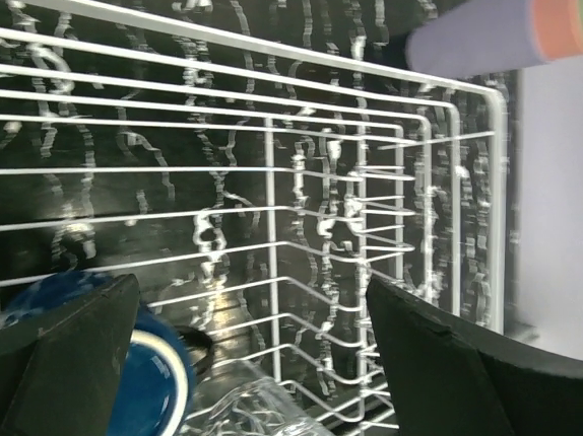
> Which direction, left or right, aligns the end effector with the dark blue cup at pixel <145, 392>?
Left
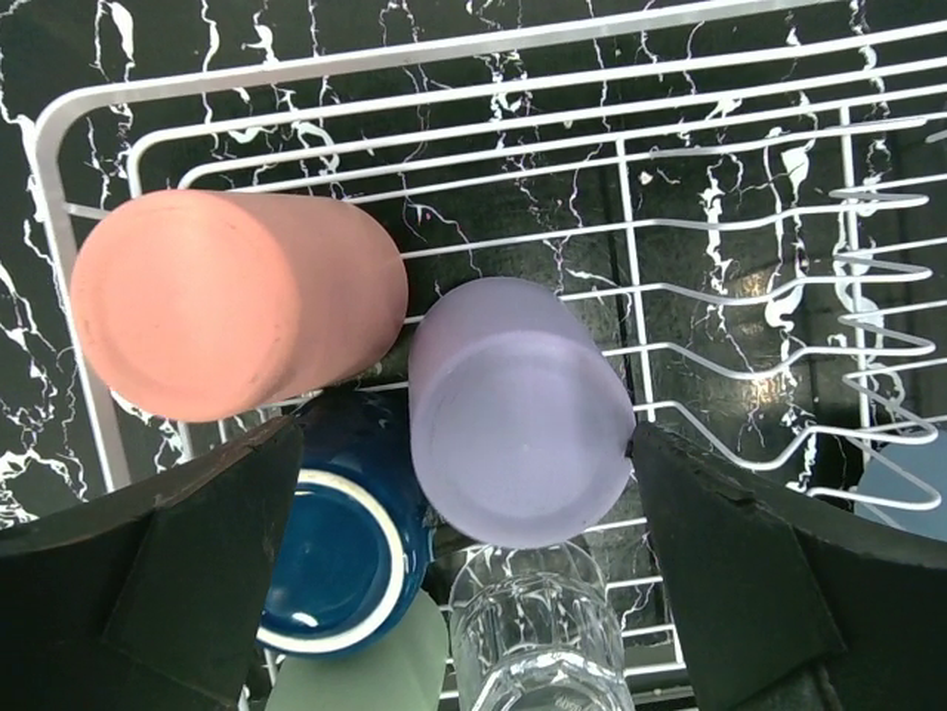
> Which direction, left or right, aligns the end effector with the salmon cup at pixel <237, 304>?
Left
